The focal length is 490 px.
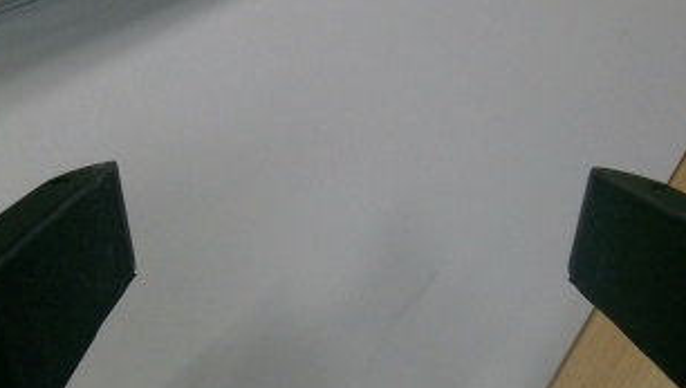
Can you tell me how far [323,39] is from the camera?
223 millimetres

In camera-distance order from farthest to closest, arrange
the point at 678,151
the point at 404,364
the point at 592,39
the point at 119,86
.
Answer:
the point at 592,39 → the point at 678,151 → the point at 119,86 → the point at 404,364

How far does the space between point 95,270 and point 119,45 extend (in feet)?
0.497

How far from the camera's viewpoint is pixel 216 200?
0.162 meters

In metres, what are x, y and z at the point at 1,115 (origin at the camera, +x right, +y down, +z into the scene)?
(-0.124, -0.029, 0.168)

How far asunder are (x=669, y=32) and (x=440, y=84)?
150 millimetres

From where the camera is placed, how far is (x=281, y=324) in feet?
0.458

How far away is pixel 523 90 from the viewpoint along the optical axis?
22.3 cm

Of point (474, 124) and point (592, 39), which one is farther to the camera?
point (592, 39)

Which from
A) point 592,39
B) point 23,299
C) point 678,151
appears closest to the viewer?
point 23,299

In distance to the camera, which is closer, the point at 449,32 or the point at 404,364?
the point at 404,364

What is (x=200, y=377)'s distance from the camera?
127 mm

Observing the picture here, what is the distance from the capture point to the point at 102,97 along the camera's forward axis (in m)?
0.181

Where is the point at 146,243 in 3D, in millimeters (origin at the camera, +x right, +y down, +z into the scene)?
(-61, 15, 148)

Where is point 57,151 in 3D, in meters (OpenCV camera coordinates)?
(-0.100, -0.015, 0.163)

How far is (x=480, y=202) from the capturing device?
0.592 feet

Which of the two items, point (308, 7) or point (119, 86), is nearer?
point (119, 86)

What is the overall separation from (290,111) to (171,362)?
0.105 metres

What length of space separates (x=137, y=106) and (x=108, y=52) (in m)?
0.035

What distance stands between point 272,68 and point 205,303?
10.9 cm

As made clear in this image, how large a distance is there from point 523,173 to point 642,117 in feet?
0.255

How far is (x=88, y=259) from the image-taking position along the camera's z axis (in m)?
0.078

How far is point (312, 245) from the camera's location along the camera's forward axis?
15.7cm
